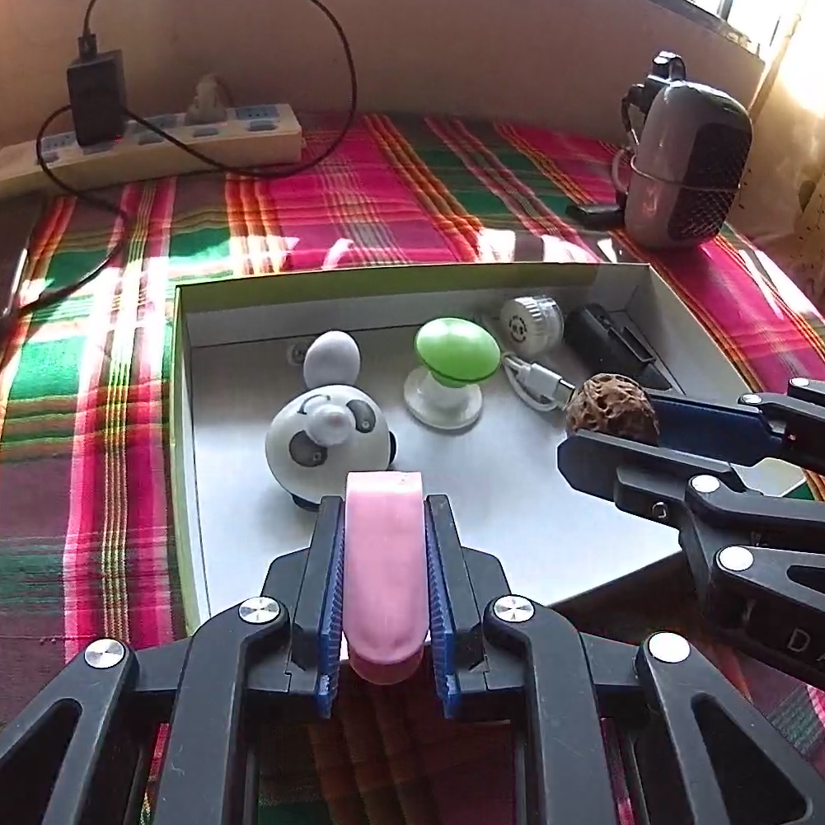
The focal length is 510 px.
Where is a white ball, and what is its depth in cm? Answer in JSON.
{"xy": [333, 355], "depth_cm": 18.8}
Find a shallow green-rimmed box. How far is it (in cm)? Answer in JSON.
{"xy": [562, 545], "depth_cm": 17.2}
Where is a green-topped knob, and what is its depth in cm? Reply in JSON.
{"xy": [457, 348], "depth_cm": 18.7}
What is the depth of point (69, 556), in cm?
14.3
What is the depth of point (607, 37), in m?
0.429
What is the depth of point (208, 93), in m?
0.330
